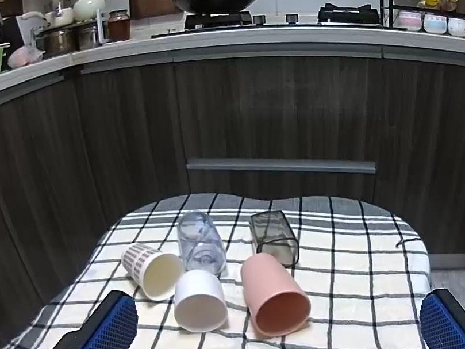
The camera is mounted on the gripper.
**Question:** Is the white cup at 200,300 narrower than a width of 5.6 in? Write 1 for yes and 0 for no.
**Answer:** 1

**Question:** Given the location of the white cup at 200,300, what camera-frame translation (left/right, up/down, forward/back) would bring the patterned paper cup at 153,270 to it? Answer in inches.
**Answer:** Right: 3.1 in, down: 0.9 in, back: 2.2 in

